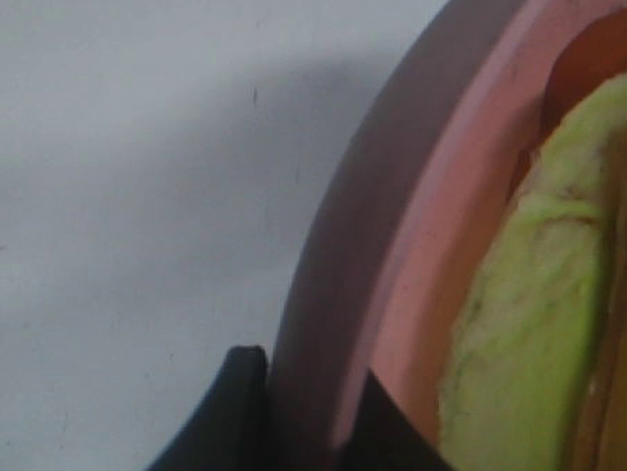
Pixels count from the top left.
Depth comparison of the point at (365, 358) and the point at (422, 11): the farther is the point at (422, 11).
From the look of it, the point at (376, 422) is 9.1 cm from the camera.
From the point at (365, 358) to the point at (351, 258) it is 1.2 cm.
The straight-line distance between the point at (390, 414) and the point at (376, 422) is 0.4 cm.
The distance from the camera to the point at (351, 258) comes out to 8.7 cm.
